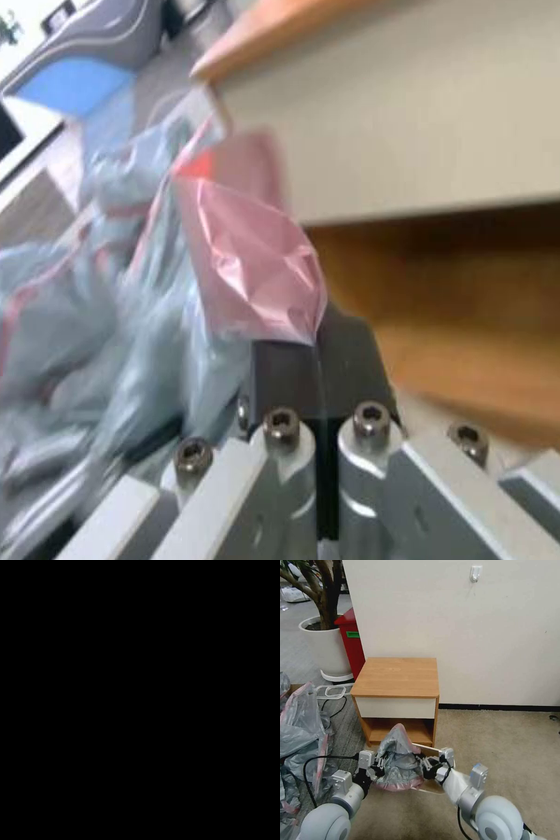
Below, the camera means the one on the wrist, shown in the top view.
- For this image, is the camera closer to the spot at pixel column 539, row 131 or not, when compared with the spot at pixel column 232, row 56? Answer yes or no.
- Yes
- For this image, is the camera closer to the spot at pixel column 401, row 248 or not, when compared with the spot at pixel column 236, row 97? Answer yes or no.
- No
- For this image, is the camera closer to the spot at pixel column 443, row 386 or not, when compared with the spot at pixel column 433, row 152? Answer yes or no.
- No
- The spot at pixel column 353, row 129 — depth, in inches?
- 16.2 inches
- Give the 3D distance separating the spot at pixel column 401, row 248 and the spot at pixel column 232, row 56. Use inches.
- 16.3 inches
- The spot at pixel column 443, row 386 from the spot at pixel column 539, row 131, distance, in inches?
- 11.5 inches
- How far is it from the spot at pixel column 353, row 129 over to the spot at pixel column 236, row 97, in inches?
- 4.9 inches
